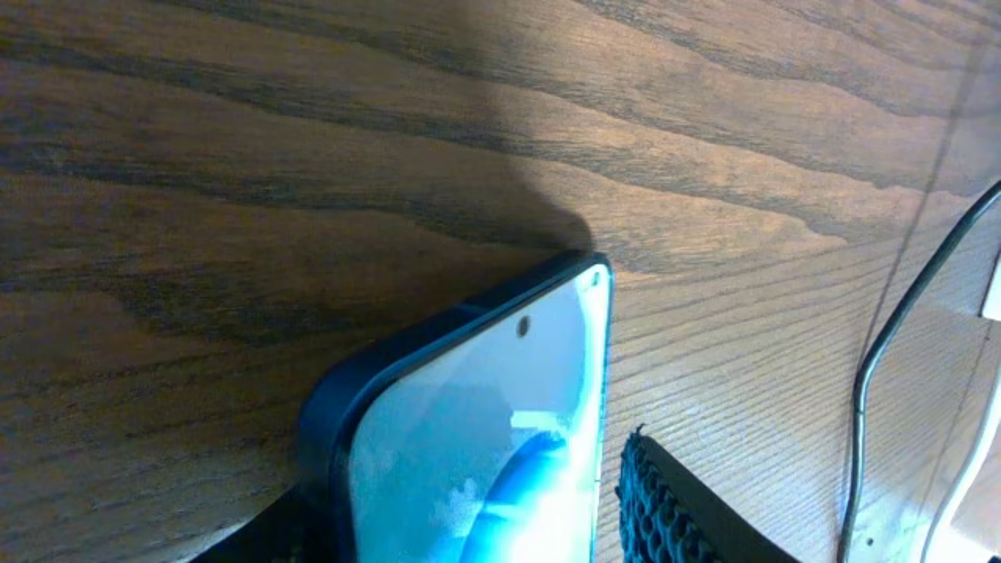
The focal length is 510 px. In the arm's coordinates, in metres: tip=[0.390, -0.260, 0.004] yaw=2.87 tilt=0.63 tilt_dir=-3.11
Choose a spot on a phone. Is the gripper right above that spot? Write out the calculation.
Phone: at (449, 421)
Going straight down, the gripper lands at: (499, 461)
Error right in the picture ≈ -0.016 m
Error up in the picture ≈ 0.019 m
Picture right, in the arm's axes = (cos(yaw), sin(yaw)) = (cos(2.87), sin(2.87)) = (-0.963, 0.268)
Picture up, in the arm's axes = (-sin(yaw), cos(yaw)) = (-0.268, -0.963)
Move = error right · picture right + error up · picture up = -0.016 · (-0.963, 0.268) + 0.019 · (-0.268, -0.963) = (0.010, -0.023) m
New position = tip + move = (0.390, -0.260) + (0.010, -0.023) = (0.400, -0.283) m
Distance to move = √(0.010² + (-0.023)²) = 0.025 m
Lined up (within 0.02 m)? 0.025 ≥ 0.02, so no
